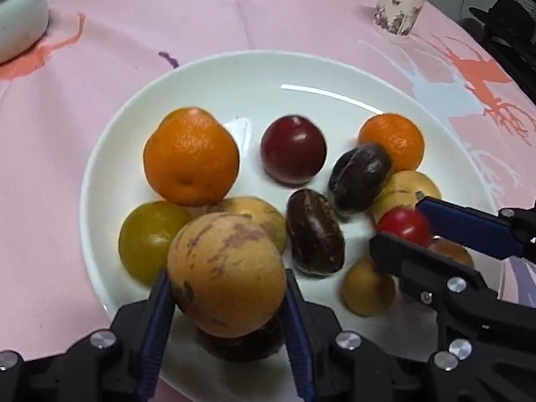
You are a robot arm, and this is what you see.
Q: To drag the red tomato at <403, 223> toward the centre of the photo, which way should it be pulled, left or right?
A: left
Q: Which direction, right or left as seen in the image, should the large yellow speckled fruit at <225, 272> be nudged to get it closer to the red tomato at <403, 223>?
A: right
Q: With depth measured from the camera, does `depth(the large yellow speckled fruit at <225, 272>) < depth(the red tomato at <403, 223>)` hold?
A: yes
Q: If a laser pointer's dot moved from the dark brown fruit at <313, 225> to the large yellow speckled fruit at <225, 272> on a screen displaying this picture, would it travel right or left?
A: left
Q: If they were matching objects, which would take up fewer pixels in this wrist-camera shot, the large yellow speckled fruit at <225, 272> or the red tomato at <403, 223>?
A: the red tomato
